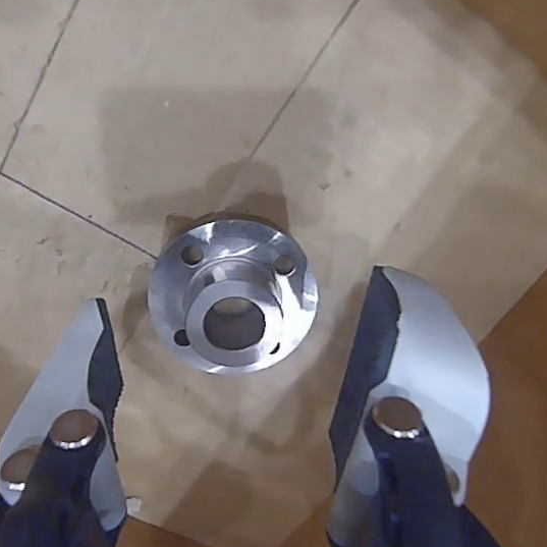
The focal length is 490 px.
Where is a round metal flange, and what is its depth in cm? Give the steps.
Pixel: (218, 244)
Edge pixels: (160, 335), (305, 257)
Size in the image = sqrt((305 - 160)^2 + (335 - 257)^2) = 165 px
True size: about 5.4 cm
Distance from the camera = focal length * true size / size in the image = 490 * 5.4 / 165 = 16.0 cm
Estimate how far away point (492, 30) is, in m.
0.131
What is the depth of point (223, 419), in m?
0.189
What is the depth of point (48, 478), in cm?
7.9
